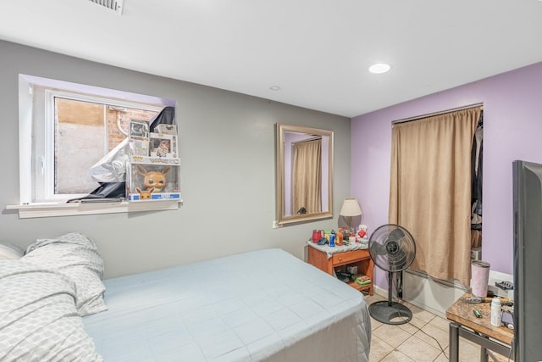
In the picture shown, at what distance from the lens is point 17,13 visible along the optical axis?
1.20 metres

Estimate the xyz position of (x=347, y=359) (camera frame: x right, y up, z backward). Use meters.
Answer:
(0.47, -1.11, -1.36)

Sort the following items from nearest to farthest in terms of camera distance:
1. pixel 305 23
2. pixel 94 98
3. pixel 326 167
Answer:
pixel 305 23, pixel 94 98, pixel 326 167

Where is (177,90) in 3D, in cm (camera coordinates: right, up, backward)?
(-86, 83, -203)

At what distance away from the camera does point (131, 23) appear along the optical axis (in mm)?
1275

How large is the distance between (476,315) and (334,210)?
5.89 feet

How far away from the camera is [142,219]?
1.89 metres

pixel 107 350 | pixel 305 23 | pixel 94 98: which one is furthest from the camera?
pixel 94 98

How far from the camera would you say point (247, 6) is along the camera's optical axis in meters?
1.15

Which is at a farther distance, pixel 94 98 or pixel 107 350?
pixel 94 98

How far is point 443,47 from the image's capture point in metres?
1.48

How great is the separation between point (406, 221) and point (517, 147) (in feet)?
3.78

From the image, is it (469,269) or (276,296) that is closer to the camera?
(276,296)

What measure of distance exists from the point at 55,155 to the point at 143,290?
1.28m

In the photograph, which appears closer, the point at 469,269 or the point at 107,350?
the point at 107,350

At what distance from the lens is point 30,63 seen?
1.53 m

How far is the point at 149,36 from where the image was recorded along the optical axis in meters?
1.39

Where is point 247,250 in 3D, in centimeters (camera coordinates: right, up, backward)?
(-26, -76, -242)

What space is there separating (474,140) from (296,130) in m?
1.76

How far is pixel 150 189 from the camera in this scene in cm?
190

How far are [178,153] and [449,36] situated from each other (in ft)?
7.06

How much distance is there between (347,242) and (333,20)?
7.63 ft

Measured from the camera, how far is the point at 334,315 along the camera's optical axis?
1328 millimetres
